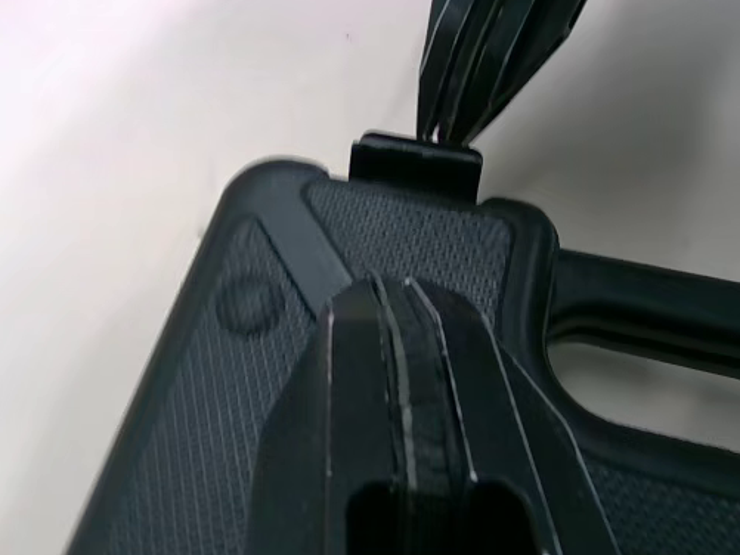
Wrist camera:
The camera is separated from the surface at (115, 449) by 101 millimetres.
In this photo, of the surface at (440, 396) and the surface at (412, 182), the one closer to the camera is the surface at (440, 396).
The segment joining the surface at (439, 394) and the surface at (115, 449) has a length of 68 millimetres.
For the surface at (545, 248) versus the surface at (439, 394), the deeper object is the surface at (545, 248).
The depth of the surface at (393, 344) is 67 millimetres.
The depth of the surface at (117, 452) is 100 millimetres.
